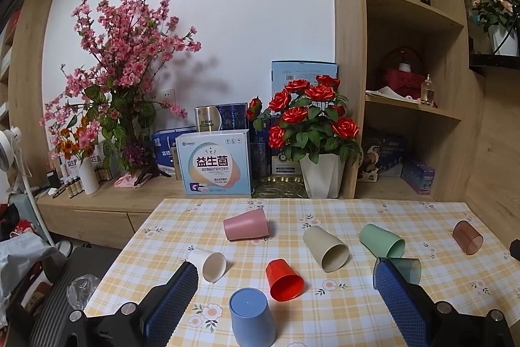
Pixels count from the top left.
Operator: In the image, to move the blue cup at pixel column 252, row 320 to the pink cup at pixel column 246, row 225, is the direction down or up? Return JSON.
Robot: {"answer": "up"}
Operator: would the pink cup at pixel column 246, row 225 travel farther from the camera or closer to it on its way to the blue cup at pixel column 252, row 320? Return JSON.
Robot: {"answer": "closer"}
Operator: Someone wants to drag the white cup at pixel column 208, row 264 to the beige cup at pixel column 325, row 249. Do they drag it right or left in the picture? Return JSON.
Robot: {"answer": "right"}
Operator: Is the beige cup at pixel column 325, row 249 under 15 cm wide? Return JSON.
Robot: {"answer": true}
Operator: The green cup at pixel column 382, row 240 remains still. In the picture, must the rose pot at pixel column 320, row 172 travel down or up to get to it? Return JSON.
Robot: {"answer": "down"}
